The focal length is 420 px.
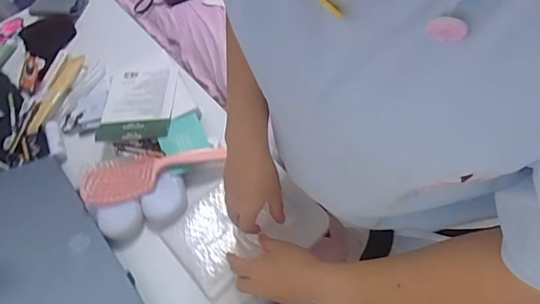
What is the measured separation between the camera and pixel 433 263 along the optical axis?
354 mm

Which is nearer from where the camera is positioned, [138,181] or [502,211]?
[502,211]

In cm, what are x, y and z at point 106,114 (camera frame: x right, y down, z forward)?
(-26.2, -6.2, 70.9)

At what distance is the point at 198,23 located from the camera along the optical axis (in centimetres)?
109.5

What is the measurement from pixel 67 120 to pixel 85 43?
0.672ft

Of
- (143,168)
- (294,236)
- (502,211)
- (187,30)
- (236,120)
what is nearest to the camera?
(502,211)

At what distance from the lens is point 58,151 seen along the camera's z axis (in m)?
0.724

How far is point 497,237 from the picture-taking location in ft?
1.057

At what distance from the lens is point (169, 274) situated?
1.889 ft

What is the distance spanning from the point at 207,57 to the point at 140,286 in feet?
2.039

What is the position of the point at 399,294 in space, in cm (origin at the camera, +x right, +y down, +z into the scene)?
(11.5, 12.6, 36.3)

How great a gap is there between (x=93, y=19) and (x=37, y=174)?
38.3 centimetres

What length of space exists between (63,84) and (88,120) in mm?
99

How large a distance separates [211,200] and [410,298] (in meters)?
0.347

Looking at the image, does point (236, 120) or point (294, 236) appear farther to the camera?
point (294, 236)

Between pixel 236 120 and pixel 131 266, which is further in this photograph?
pixel 131 266

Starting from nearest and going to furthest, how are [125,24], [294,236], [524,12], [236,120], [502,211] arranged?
1. [524,12]
2. [502,211]
3. [236,120]
4. [294,236]
5. [125,24]

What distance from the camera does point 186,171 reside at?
0.644 meters

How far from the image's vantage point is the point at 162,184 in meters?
0.629

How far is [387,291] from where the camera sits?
1.219 feet

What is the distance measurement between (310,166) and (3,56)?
783 millimetres

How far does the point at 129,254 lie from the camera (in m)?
0.603

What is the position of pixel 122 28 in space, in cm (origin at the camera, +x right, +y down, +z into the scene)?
(-31.0, -26.5, 92.4)
